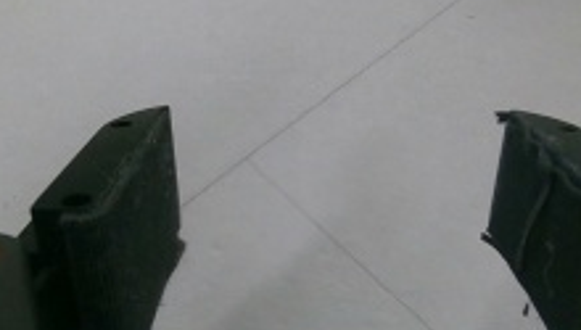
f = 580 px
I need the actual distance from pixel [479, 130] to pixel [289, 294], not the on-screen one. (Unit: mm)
76

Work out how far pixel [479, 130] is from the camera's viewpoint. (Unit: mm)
171

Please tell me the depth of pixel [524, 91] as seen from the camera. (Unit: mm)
180

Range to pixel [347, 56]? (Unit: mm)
186

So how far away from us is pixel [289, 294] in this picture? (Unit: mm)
143

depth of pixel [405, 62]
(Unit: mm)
185

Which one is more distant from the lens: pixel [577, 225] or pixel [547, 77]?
pixel [547, 77]

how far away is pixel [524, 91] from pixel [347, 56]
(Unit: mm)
56

